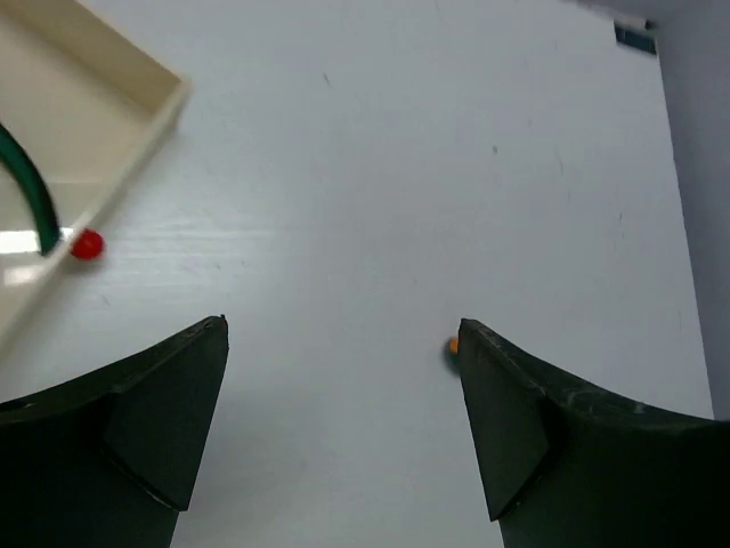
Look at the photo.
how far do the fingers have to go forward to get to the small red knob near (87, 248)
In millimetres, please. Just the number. 97
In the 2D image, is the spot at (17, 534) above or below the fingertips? below
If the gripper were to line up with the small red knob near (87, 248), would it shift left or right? left
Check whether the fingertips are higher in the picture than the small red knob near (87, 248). no
